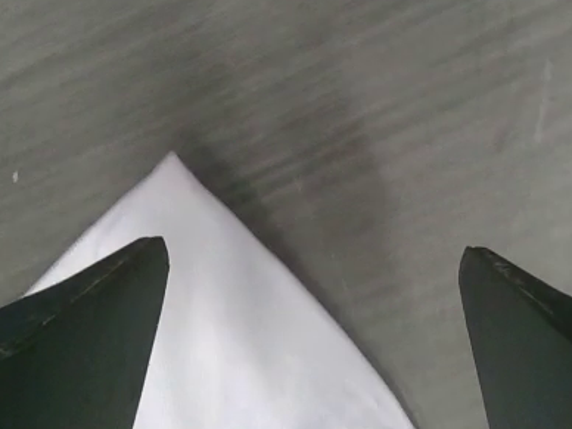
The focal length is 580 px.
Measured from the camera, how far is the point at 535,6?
0.187 meters

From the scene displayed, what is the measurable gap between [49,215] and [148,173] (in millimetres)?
41

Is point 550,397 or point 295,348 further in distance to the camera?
point 295,348

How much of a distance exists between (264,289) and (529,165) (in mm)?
104

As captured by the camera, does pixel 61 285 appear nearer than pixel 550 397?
No

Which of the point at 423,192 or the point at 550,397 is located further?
the point at 423,192

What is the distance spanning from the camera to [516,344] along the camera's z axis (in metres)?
0.105

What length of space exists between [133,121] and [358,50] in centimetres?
8.3

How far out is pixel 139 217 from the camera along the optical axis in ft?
0.697

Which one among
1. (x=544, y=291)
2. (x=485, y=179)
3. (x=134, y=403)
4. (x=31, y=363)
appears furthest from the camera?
(x=485, y=179)

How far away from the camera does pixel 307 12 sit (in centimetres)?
19.5

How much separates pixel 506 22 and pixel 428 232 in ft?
0.252

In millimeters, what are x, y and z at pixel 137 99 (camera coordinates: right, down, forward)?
(-52, -41, 206)

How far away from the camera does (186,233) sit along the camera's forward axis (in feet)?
0.696

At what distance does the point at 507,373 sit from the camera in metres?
0.111

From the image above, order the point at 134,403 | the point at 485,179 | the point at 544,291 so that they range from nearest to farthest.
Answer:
the point at 544,291
the point at 134,403
the point at 485,179

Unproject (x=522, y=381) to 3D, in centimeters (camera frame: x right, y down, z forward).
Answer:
(4.3, 3.0, 10.3)

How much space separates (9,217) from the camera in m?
0.218

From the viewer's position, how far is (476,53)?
0.629ft

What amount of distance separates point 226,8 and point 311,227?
0.270 ft

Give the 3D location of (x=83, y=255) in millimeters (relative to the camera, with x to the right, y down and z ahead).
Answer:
(-74, 15, 217)

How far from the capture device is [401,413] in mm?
216

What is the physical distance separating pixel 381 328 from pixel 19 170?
0.144 meters
